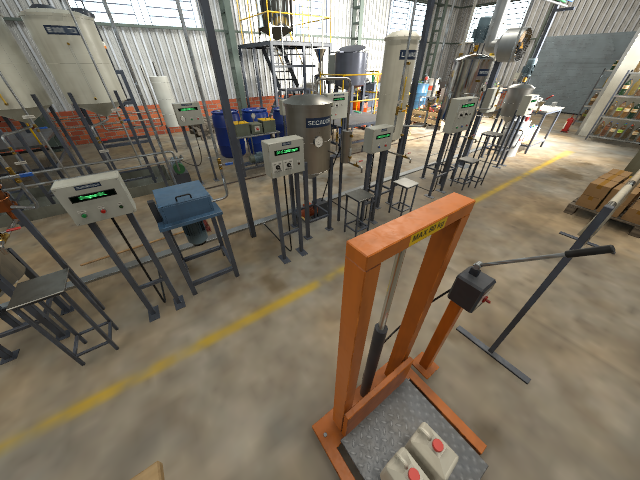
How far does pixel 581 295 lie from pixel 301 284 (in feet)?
8.464

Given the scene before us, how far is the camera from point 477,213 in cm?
335.3

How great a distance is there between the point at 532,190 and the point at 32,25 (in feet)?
23.141

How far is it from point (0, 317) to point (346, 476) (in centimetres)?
271.7

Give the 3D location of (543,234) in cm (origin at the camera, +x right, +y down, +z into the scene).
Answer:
(277.2, -6.8, 293.9)

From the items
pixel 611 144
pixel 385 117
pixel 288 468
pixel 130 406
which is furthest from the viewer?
pixel 611 144

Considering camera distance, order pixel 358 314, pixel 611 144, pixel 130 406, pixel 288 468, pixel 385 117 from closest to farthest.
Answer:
pixel 358 314
pixel 288 468
pixel 130 406
pixel 385 117
pixel 611 144

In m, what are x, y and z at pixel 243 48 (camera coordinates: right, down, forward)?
(-2.304, -5.766, 7.136)

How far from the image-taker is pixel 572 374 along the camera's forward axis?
1624 millimetres

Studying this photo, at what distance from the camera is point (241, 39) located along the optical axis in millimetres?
7199

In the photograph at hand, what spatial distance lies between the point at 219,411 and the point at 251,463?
1.136 feet

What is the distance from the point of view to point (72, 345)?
5.932 feet

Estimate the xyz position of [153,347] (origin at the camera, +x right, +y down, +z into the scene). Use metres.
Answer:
(-1.259, 0.813, 1.793)

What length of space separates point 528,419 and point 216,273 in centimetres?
248.2

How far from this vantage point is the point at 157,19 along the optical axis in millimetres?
6045

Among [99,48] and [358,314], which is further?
[99,48]

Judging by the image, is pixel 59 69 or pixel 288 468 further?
pixel 59 69

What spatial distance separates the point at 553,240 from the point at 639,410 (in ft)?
6.311

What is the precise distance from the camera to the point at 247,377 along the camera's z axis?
63.72 inches

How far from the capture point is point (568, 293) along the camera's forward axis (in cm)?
219.1

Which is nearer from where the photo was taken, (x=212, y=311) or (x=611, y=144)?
(x=212, y=311)

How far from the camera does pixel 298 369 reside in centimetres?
165.9

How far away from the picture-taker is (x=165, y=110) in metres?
5.224
